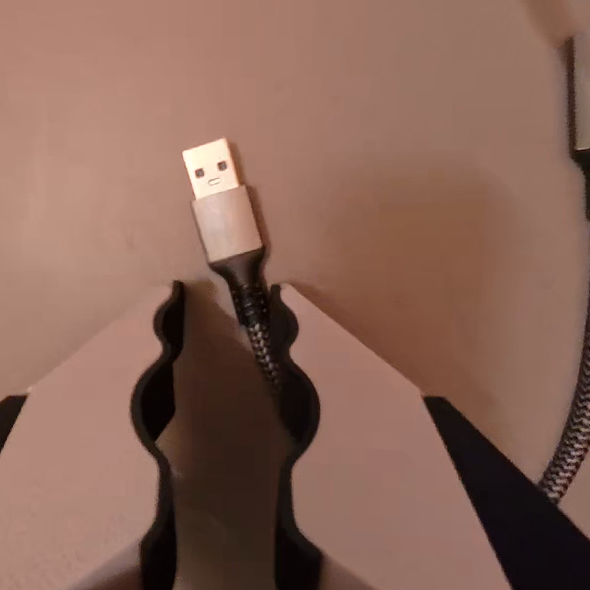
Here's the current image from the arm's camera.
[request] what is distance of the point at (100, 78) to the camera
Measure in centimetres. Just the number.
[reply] 14.3
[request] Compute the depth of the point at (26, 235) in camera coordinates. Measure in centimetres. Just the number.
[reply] 14.5
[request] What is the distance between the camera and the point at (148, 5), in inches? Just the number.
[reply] 5.6
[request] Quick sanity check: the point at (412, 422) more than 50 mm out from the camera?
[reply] yep
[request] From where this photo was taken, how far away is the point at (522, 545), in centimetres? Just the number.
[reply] 7.2
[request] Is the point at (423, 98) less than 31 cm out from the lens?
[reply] yep
